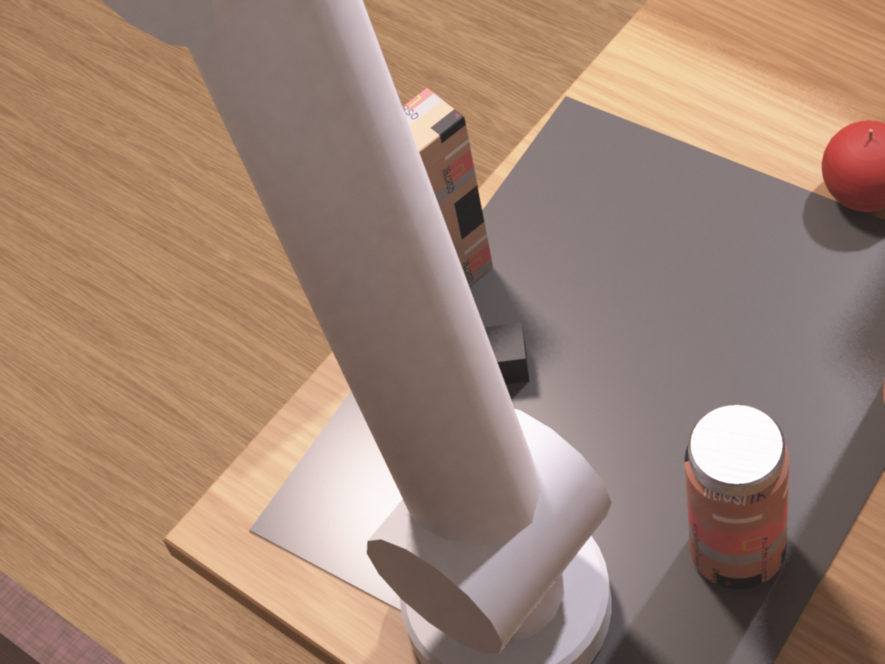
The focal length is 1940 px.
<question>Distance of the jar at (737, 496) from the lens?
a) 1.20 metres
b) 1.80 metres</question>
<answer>a) 1.20 metres</answer>
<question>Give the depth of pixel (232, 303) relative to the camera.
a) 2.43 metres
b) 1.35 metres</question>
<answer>a) 2.43 metres</answer>
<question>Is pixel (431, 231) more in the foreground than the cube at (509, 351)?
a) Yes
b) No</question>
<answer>a) Yes</answer>
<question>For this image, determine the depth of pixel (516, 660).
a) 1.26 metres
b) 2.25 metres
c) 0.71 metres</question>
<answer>a) 1.26 metres</answer>
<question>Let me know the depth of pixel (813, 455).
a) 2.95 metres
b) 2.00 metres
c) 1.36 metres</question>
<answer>c) 1.36 metres</answer>
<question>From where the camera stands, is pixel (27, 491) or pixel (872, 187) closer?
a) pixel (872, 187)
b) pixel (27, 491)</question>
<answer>a) pixel (872, 187)</answer>
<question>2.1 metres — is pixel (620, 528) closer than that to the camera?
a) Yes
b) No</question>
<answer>a) Yes</answer>
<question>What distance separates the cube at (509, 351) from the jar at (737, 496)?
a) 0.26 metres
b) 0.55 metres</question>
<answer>a) 0.26 metres</answer>
